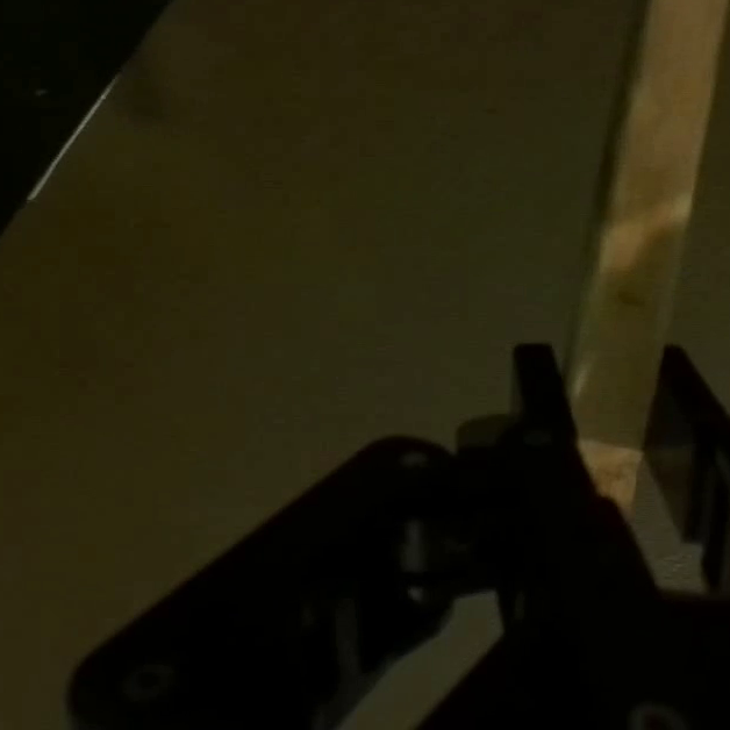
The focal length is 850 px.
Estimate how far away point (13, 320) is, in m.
0.563
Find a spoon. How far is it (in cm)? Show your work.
Position in the image: (657, 188)
Edges: (607, 188), (693, 204)
Apparent size = √((693 − 607)² + (204 − 188)²) = 87 px
Actual size ≈ 1.5 cm
Depth = focal length × actual size / apparent size = 850 × 1.5 / 87 = 14.7 cm
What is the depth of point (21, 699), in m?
0.651
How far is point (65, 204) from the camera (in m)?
0.531
